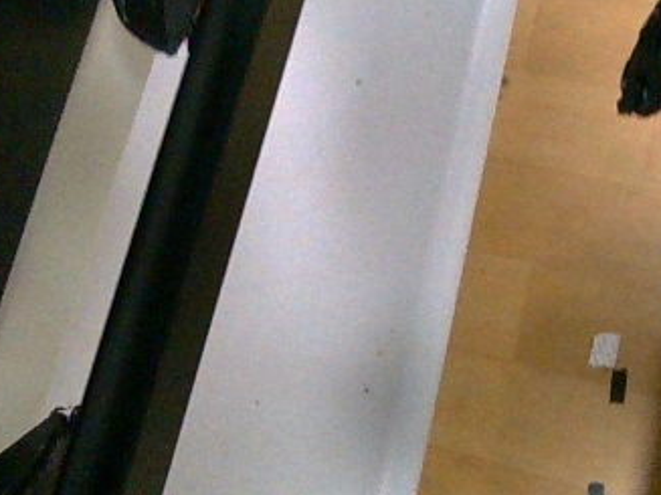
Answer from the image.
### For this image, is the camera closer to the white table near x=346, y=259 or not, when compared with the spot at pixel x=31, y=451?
no

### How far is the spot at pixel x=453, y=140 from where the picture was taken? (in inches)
10 in

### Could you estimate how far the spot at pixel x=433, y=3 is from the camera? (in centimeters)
26 cm

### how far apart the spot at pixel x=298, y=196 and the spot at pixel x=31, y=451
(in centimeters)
17 cm

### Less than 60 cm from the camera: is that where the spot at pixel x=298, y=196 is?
yes

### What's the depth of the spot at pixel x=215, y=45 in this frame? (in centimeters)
9 cm

